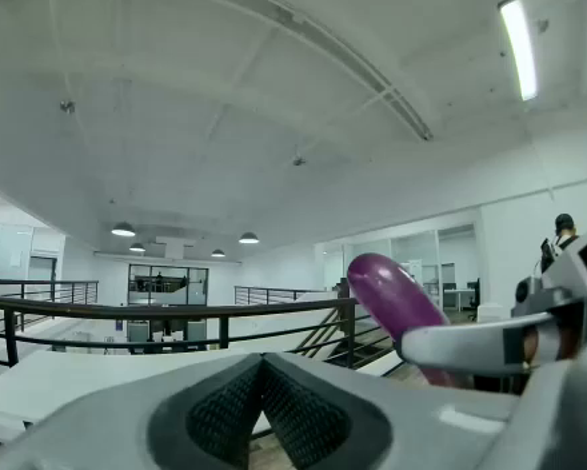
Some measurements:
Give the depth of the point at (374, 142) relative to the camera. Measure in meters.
3.730 m
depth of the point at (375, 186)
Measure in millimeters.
4395 mm
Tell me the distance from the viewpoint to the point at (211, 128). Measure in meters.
3.122 m
